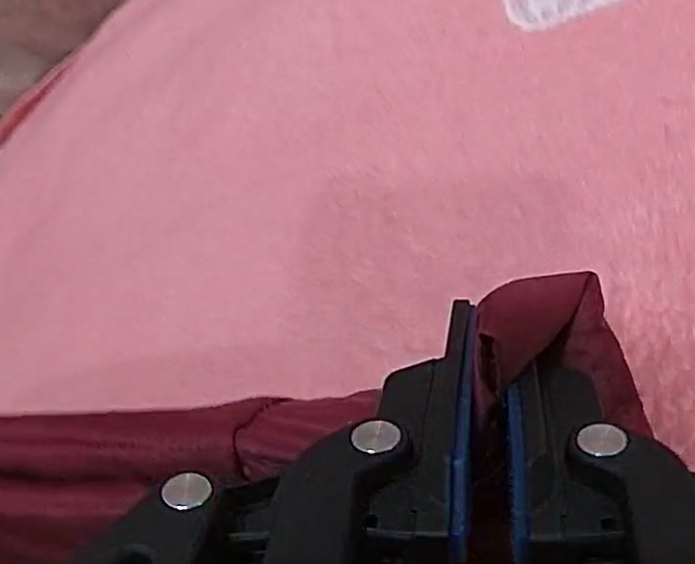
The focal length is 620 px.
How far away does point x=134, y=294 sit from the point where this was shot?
Somewhere near 28.6 cm.

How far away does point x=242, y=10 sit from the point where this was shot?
Somewhere near 34.4 cm.

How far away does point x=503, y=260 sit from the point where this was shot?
Somewhere near 17.1 cm.

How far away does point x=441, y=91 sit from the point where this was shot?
Somewhere near 22.1 cm.

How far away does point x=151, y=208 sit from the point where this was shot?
Somewhere near 30.9 cm.

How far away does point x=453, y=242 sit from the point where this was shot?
Somewhere near 18.5 cm.

